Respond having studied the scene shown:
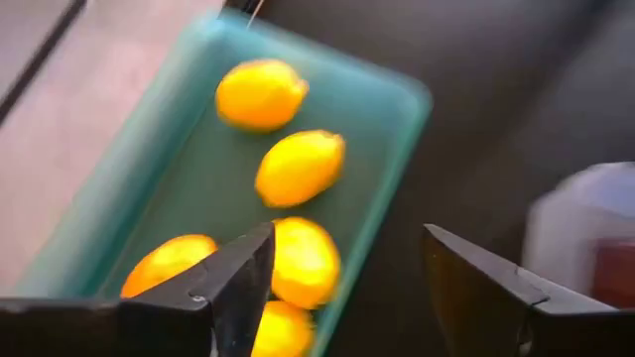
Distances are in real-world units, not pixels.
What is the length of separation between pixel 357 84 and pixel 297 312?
0.516 ft

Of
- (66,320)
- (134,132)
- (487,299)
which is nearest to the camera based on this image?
(66,320)

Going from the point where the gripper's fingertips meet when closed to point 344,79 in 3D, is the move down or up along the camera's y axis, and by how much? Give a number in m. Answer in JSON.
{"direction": "up", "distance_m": 0.092}

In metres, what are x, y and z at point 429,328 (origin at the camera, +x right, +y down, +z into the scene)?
(0.077, 0.103, 0.226)

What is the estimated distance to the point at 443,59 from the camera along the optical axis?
27.6 centimetres

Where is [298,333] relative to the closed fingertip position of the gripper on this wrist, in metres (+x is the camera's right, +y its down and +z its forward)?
(-0.023, 0.071, 0.080)

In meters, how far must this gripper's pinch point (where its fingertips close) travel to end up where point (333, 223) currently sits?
0.135

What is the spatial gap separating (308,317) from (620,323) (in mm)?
178

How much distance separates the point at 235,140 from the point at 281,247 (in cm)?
10.9

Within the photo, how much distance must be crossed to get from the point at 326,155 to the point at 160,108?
0.132 metres

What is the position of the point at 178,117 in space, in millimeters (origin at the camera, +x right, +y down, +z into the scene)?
(-114, -52, 257)

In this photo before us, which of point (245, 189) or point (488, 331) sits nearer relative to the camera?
point (488, 331)

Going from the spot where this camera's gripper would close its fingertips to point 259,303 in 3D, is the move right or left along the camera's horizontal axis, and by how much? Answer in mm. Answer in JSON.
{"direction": "left", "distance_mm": 27}

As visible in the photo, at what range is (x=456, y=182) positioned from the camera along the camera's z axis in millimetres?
250

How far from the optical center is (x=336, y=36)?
0.937 ft

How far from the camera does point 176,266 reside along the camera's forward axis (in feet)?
0.640

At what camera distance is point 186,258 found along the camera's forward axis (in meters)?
0.200

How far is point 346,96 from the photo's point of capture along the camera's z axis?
0.246m

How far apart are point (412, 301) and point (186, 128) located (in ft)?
0.730

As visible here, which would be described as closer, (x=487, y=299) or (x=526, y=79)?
(x=487, y=299)

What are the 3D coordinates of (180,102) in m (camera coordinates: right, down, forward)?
(-0.110, -0.063, 0.251)

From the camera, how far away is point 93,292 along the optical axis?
23.7 centimetres

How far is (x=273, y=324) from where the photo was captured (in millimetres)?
187

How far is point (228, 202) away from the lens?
9.87 inches

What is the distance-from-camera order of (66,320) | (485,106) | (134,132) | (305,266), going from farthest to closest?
(485,106)
(134,132)
(305,266)
(66,320)

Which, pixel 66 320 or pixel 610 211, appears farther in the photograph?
pixel 610 211
